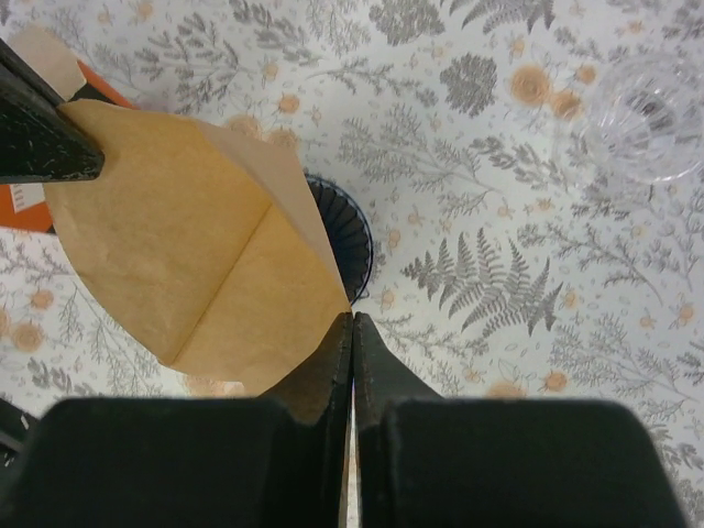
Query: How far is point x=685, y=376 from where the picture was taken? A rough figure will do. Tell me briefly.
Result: Somewhere near 17 inches.
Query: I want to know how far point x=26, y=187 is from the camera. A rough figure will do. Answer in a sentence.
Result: The depth is 13 inches.
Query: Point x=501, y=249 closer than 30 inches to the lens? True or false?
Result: true
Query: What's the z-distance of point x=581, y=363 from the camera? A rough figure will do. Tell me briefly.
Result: Roughly 16 inches.
